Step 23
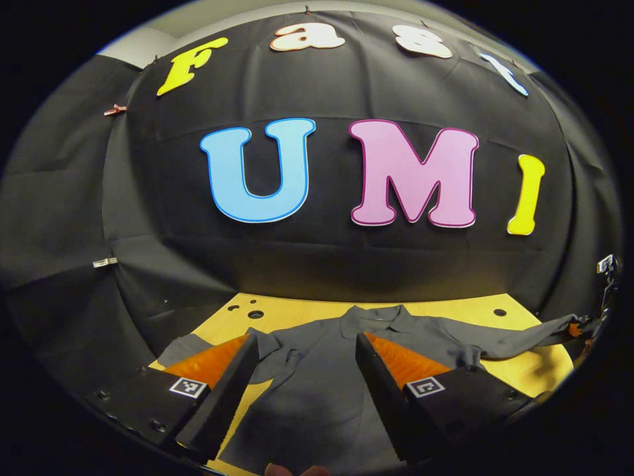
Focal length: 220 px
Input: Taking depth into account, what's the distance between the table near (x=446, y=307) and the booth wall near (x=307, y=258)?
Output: 0.501 m
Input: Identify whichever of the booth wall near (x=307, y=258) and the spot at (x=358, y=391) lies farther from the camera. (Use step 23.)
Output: the booth wall near (x=307, y=258)
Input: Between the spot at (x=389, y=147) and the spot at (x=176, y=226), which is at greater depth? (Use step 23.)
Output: the spot at (x=176, y=226)
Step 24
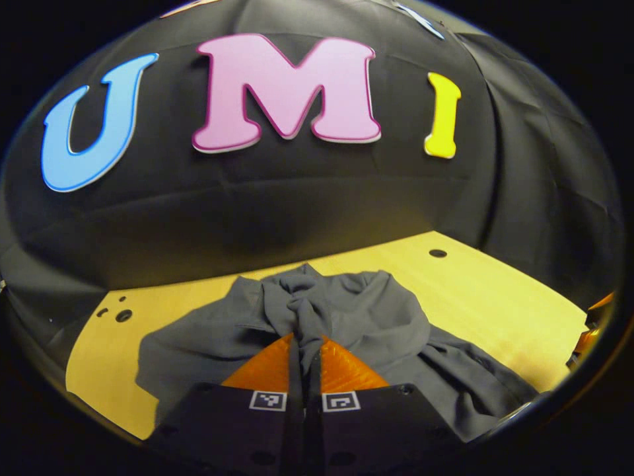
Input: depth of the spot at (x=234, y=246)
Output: 0.421 m
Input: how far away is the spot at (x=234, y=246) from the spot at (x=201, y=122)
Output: 0.287 m
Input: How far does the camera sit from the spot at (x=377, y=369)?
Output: 0.211 m
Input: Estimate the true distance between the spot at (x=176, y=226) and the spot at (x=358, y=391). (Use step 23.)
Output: 0.727 m
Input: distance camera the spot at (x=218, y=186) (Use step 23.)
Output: 0.536 m
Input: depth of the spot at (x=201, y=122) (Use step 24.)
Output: 0.264 m
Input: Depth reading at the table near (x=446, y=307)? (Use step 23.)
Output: 0.575 m
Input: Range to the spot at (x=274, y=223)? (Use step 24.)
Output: 0.425 m
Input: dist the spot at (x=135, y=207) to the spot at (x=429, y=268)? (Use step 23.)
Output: 1.024 m
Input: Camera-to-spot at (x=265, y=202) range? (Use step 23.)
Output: 0.541 m
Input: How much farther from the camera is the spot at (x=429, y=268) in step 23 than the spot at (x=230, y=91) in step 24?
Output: 0.314 m
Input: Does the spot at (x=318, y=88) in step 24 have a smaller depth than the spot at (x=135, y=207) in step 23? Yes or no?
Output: yes
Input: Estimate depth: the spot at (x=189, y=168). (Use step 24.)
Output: 0.301 m
